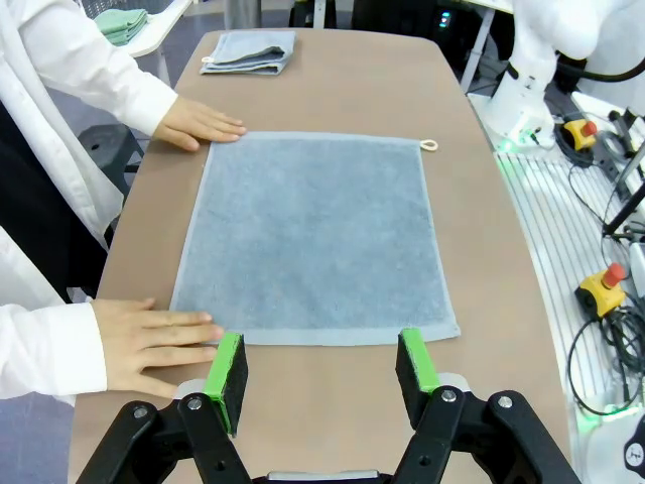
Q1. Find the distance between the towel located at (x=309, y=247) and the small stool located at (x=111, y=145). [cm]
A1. 116.7 cm.

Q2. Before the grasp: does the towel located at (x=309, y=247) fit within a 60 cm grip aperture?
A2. Yes.

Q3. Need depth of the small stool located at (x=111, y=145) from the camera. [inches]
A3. 48.0 in.

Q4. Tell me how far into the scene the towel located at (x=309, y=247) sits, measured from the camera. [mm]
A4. 462 mm.

